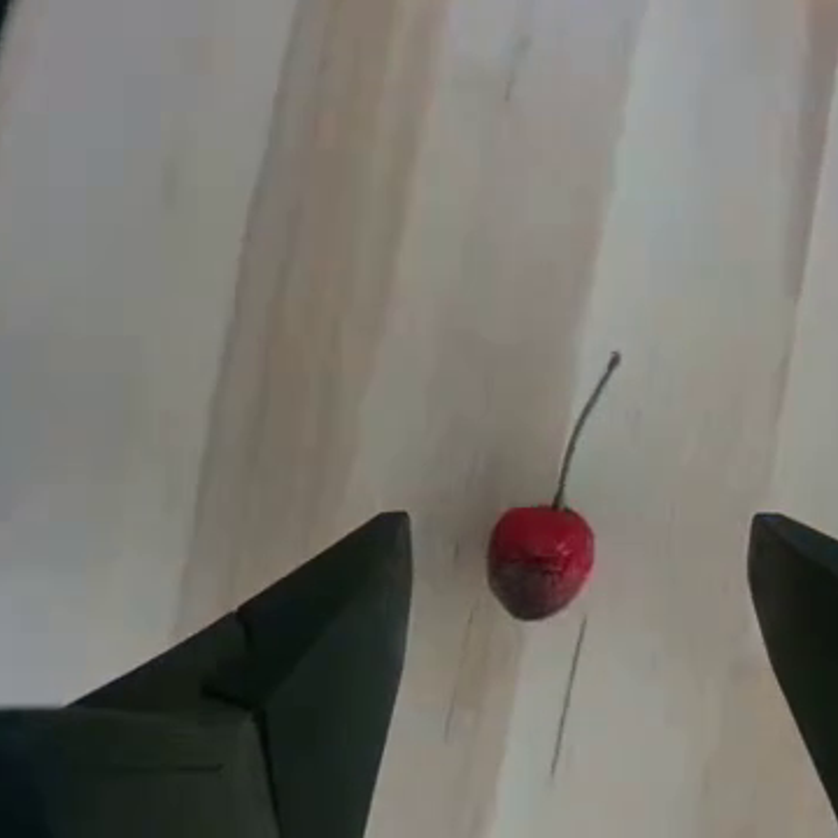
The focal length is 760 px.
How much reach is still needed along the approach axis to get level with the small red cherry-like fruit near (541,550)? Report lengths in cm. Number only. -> 3.2
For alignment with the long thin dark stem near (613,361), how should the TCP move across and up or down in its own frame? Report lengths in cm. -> 0.9 to the right, then 0.8 up
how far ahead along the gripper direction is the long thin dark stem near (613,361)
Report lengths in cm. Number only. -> 6.7
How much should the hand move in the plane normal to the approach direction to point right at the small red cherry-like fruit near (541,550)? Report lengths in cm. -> 0.8 to the left, then 2.0 down
